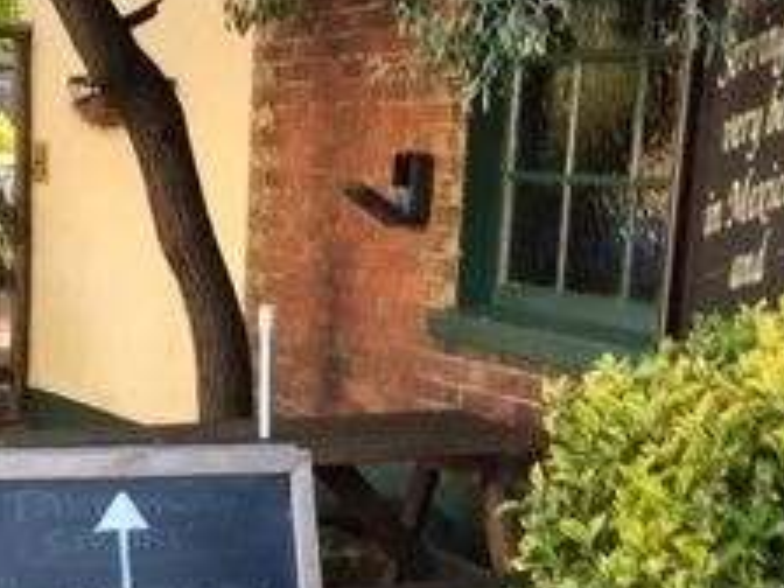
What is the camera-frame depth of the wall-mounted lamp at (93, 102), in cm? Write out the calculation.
Opposite edges: (75, 75), (107, 130)
Actual size across the view ≈ 31.6 cm
Apparent size = √((107 - 75)² + (130 - 75)²) = 64 px
Focal length ≈ 1730 px
Distance from the camera = focal length · actual size / apparent size = 1730 · 31.6 / 64 = 854.2 cm
